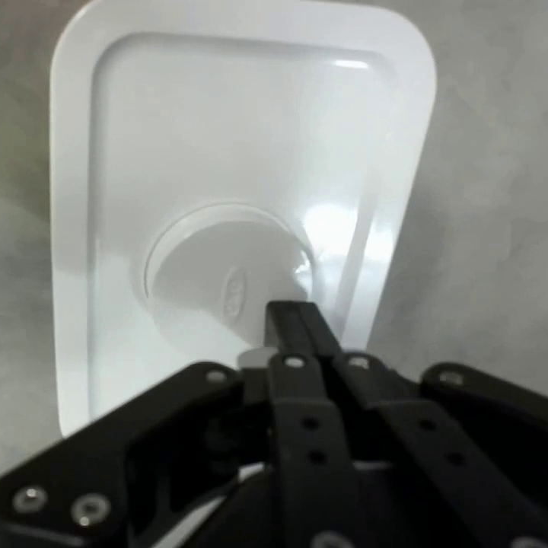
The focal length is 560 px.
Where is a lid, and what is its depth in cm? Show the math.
Position in the image: (242, 107)
Edges: (52, 217), (402, 217)
Size in pixels = 402 - 52 = 350 px
Real size ~ 11.0 cm
Depth = focal length * real size / size in pixels = 560 * 11.0 / 350 = 17.6 cm
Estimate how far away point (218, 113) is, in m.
0.164
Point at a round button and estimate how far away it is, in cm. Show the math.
Position in the image: (228, 263)
Edges: (163, 334), (281, 223)
Size in pixels = sqrt((281 - 163)**2 + (334 - 223)**2) = 162 px
Real size ~ 5.4 cm
Depth = focal length * real size / size in pixels = 560 * 5.4 / 162 = 18.7 cm
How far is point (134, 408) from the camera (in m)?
0.107
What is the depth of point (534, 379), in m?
0.445
